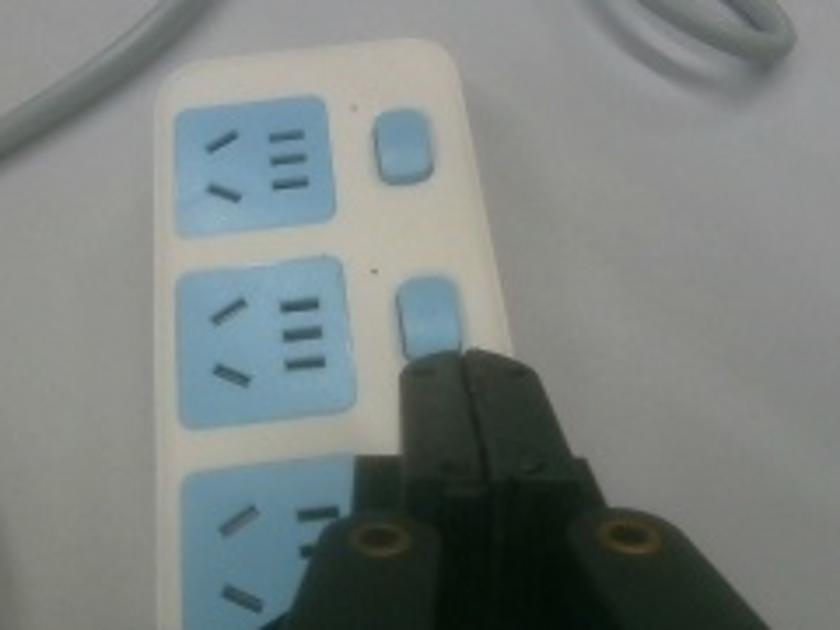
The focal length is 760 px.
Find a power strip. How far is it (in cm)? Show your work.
Position in the image: (257, 239)
Edges: (155, 344), (509, 344)
Size in pixels = 509 − 155 = 354 px
Real size ≈ 7.0 cm
Depth = focal length × real size / size in pixels = 760 × 7.0 / 354 = 15.0 cm
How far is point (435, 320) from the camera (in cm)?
15.0
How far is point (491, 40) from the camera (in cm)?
21.2
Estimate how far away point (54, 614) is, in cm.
16.0
